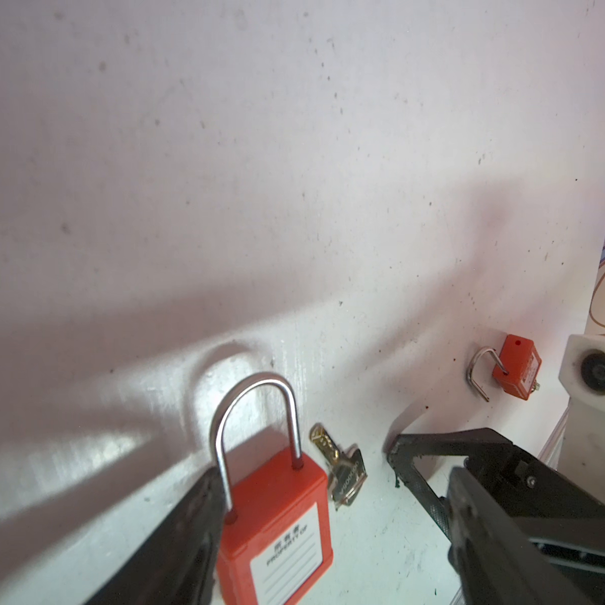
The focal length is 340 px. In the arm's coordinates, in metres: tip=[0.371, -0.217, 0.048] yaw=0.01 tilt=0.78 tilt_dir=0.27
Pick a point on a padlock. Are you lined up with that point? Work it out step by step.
Padlock: pixel (277, 545)
Spot straight below the gripper: (258, 428)
Offset right in the picture ≈ -0.007 m (measured in the arm's xy plane; from this camera angle, the point appears right of the landing spot)
Offset up in the picture ≈ -0.028 m
Picture right, in the arm's axes = (cos(yaw), sin(yaw)) = (cos(0.01), sin(0.01)) = (1.000, 0.010)
Picture up, in the arm's axes = (-sin(yaw), cos(yaw)) = (-0.010, 1.000)
Move = offset right × picture right + offset up × picture up = -0.007 × (1.000, 0.010) + (-0.028) × (-0.010, 1.000) = (-0.007, -0.028) m
Target = tip + move = (0.371, -0.217) + (-0.007, -0.028) = (0.364, -0.245) m
Distance to move = √((-0.007)² + (-0.028)²) = 0.029 m
Lined up (within 0.02 m)? 0.029 ≥ 0.02, so no
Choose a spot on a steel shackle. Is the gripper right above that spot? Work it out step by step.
Steel shackle: pixel (259, 379)
Spot straight below the gripper: (258, 428)
Offset right in the picture ≈ -0.001 m
Offset up in the picture ≈ 0.020 m
Picture right, in the arm's axes = (cos(yaw), sin(yaw)) = (cos(0.01), sin(0.01)) = (1.000, 0.010)
Picture up, in the arm's axes = (-sin(yaw), cos(yaw)) = (-0.010, 1.000)
Move = offset right × picture right + offset up × picture up = -0.001 × (1.000, 0.010) + 0.020 × (-0.010, 1.000) = (-0.001, 0.020) m
Target = tip + move = (0.371, -0.217) + (-0.001, 0.020) = (0.370, -0.197) m
Distance to move = √((-0.001)² + 0.020²) = 0.02002 m
Lined up (within 0.02 m)? 0.02002 ≥ 0.02, so no
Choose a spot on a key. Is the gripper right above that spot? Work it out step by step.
Key: pixel (347, 475)
Spot straight below the gripper: (258, 428)
Offset right in the picture ≈ 0.044 m
Offset up in the picture ≈ -0.045 m
Picture right, in the arm's axes = (cos(yaw), sin(yaw)) = (cos(0.01), sin(0.01)) = (1.000, 0.010)
Picture up, in the arm's axes = (-sin(yaw), cos(yaw)) = (-0.010, 1.000)
Move = offset right × picture right + offset up × picture up = 0.044 × (1.000, 0.010) + (-0.045) × (-0.010, 1.000) = (0.044, -0.045) m
Target = tip + move = (0.371, -0.217) + (0.044, -0.045) = (0.415, -0.262) m
Distance to move = √(0.044² + (-0.045)²) = 0.063 m
Lined up (within 0.02 m)? 0.063 ≥ 0.02, so no
